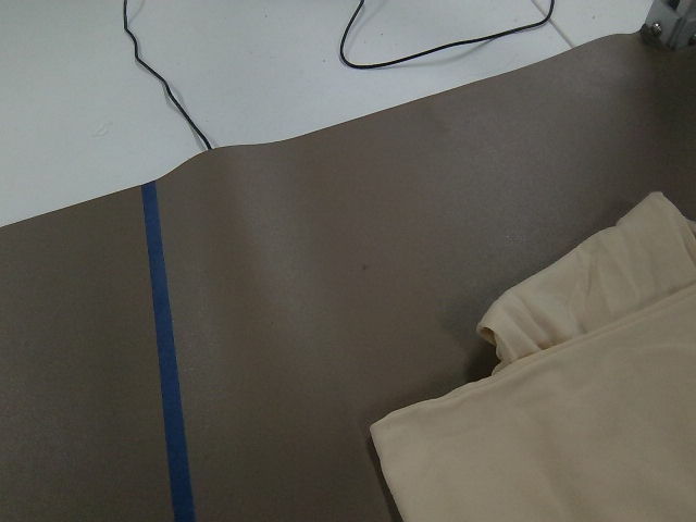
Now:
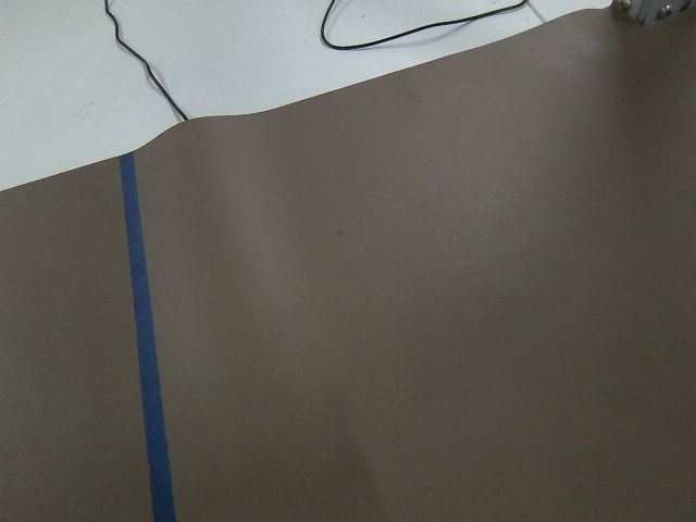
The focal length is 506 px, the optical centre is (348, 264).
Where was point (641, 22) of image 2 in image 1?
[672, 48]
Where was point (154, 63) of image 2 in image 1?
[173, 82]
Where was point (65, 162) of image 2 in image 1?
[85, 182]
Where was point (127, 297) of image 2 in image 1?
[150, 332]
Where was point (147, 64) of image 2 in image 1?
[166, 83]
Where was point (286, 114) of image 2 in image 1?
[309, 142]
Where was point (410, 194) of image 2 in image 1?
[436, 227]
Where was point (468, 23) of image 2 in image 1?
[489, 41]
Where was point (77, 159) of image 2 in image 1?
[97, 179]
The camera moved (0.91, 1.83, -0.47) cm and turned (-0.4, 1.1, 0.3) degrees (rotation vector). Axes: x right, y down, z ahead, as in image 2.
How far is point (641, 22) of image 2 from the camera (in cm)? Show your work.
Match in image 1: (672, 48)
Lens distortion: small
Corrected for the turn = (672, 48) rotated by (0.4, -1.1, -0.3) degrees = (658, 45)
Disparity in y = 45 - 22 = 23 px
Pixels from centre = 45 - 264 = -219 px
Depth = (focal length * move down - pixels from centre * move ahead) / disparity = (506 * 1.83 - (-219) * (-0.47)) / 23 = (925.98 - 102.93) / 23 = 823.05 / 23 = 35.8 cm
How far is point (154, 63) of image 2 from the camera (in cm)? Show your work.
Match in image 1: (173, 82)
Lens distortion: small
Corrected for the turn = (173, 82) rotated by (0.4, -1.1, -0.3) degrees = (161, 78)
Disparity in y = 78 - 63 = 15 px
Pixels from centre = 78 - 264 = -186 px
Depth = (focal length * move down - pixels from centre * move ahead) / disparity = (506 * 1.83 - (-186) * (-0.47)) / 15 = (925.98 - 87.42) / 15 = 838.56 / 15 = 55.9 cm
